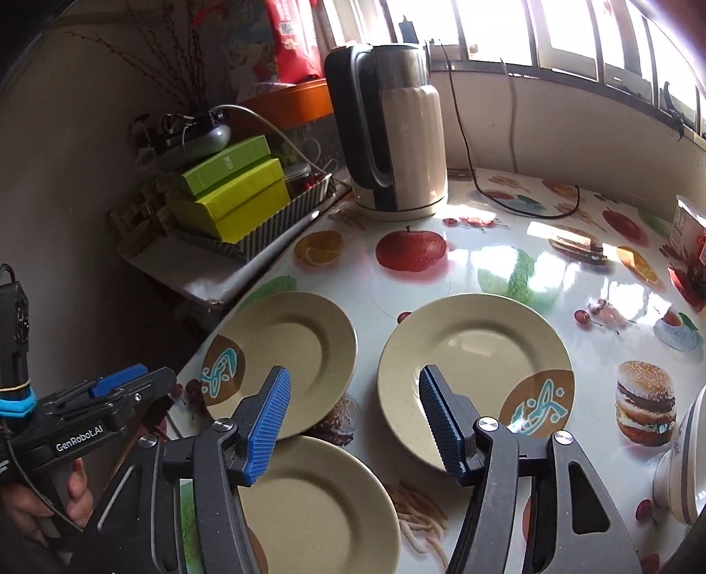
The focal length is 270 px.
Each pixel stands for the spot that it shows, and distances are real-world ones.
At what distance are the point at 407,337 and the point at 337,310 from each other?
0.223 ft

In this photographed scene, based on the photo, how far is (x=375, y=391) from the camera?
0.649 feet

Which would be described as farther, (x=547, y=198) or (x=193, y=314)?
(x=193, y=314)

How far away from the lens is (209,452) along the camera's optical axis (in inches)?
2.40

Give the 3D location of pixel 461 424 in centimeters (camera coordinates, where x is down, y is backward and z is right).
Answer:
(4.0, -7.6, 3.5)

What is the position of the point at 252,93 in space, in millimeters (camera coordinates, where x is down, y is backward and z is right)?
(-393, -379, -190)

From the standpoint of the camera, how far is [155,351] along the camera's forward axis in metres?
0.830

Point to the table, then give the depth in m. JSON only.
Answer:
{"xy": [486, 261], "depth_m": 0.266}

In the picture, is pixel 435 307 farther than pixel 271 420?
Yes

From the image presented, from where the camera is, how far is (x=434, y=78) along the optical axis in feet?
1.251

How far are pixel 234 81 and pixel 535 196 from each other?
61.7 cm

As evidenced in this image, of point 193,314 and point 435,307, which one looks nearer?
point 435,307

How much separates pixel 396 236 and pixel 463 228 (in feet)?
0.284

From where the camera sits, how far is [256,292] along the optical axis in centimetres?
31.0

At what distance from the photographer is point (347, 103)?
203mm

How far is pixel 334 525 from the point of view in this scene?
0.130 meters

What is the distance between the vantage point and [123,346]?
716 mm

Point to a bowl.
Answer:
(689, 464)

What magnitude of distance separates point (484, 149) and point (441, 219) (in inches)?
10.59
